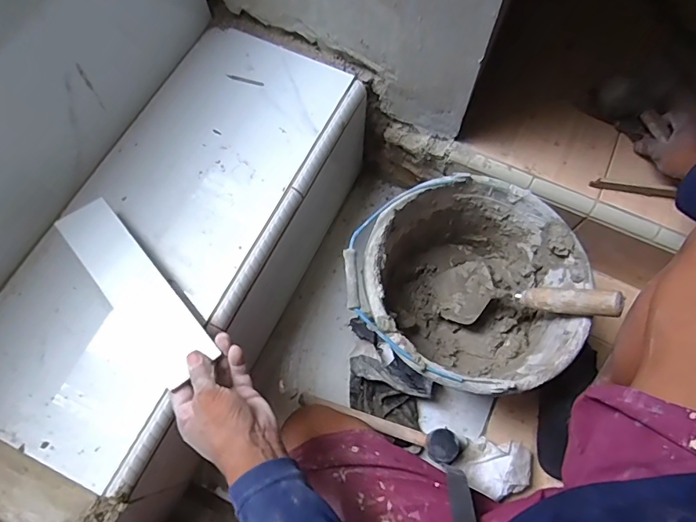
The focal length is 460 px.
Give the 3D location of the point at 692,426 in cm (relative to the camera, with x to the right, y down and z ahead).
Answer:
(29.6, 14.2, 38.0)

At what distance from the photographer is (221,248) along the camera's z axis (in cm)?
57.3

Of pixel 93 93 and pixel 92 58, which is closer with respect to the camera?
pixel 93 93

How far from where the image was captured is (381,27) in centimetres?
59.2

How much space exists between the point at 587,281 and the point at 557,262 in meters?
0.056

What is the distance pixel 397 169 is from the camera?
33.09 inches

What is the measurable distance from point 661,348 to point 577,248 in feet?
0.715

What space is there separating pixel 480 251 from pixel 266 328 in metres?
0.377

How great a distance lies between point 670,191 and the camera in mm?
660

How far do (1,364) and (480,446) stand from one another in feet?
2.073

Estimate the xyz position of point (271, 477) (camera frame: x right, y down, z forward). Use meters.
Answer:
(-0.064, 0.184, 0.391)

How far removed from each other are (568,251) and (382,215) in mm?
258

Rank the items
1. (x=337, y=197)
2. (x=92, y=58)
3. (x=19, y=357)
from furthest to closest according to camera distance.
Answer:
(x=337, y=197)
(x=92, y=58)
(x=19, y=357)

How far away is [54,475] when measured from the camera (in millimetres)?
490

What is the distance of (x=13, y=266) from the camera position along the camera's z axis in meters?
0.568

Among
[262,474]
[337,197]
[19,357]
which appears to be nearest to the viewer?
[262,474]

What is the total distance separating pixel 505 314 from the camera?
664 mm

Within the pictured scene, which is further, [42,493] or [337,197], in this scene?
[337,197]

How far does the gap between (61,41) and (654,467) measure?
2.860 ft

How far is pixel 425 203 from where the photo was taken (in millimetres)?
653

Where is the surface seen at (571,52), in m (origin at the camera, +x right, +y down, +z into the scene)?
(0.386, -0.359, 0.768)

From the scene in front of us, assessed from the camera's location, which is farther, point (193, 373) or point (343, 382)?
point (343, 382)

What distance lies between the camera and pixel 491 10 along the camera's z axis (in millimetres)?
507
